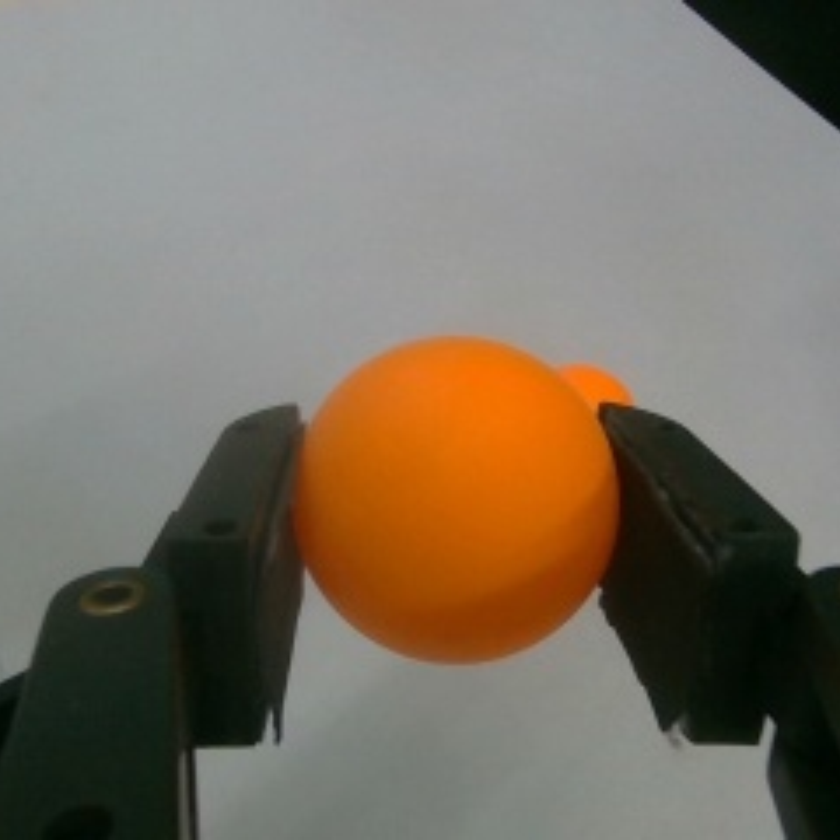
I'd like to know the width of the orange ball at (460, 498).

3.7 cm.

